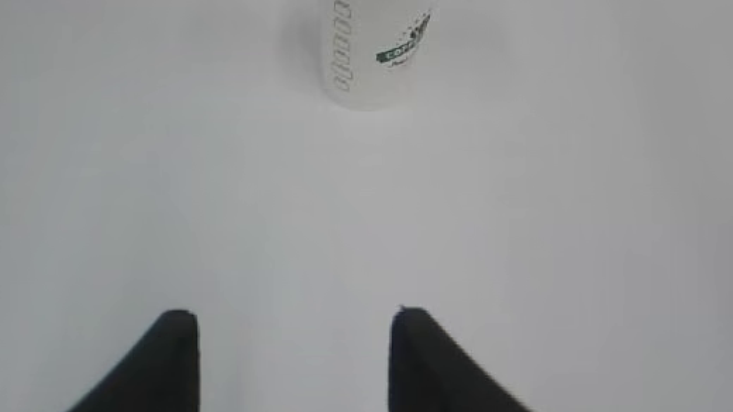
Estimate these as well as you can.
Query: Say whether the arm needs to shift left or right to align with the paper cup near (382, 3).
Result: right
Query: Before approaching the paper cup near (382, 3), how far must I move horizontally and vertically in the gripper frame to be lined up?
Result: right 5.2 centimetres, up 2.7 centimetres
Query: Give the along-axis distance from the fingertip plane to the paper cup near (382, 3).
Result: 30.5 centimetres
